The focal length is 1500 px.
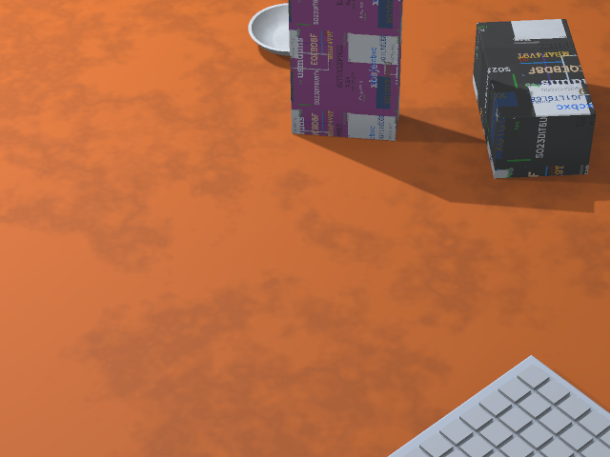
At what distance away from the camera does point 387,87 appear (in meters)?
1.240

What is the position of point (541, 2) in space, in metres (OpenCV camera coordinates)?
(0.225, -0.215, 1.429)

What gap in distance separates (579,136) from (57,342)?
0.445 m

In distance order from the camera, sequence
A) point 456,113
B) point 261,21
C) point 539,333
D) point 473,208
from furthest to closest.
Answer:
point 261,21 > point 456,113 > point 473,208 > point 539,333

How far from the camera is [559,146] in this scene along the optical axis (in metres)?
1.219

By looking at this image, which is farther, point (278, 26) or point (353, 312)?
point (278, 26)

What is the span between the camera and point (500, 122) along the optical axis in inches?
47.22

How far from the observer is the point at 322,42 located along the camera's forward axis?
3.998 ft

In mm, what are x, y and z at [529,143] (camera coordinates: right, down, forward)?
(181, -69, 1215)

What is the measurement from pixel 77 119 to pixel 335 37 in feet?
0.815

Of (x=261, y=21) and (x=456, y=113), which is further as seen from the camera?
(x=261, y=21)

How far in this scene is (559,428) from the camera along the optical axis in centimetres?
101.9

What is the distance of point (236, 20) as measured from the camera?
4.642ft

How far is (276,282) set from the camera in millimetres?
1153

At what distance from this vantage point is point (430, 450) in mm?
1007

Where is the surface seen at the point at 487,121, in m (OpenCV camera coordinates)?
(0.153, -0.090, 1.260)

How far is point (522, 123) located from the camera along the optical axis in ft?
3.940

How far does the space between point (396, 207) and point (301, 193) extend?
79 mm

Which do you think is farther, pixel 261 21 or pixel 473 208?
pixel 261 21

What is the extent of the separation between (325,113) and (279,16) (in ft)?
0.566

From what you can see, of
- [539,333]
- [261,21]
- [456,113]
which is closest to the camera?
[539,333]

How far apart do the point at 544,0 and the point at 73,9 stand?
1.470ft

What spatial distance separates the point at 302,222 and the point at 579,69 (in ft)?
0.866
